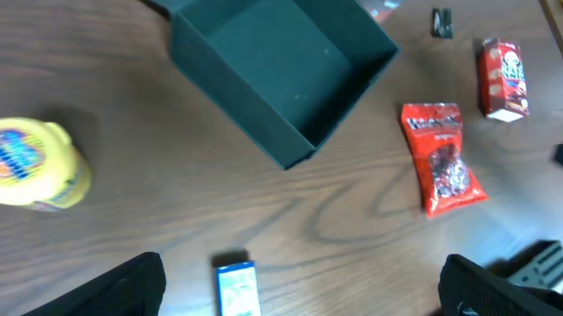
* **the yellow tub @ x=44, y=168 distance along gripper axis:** 0.101 meters
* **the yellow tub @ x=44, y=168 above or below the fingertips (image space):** Above
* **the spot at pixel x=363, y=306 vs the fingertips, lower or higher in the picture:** Lower
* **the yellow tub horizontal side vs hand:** Left
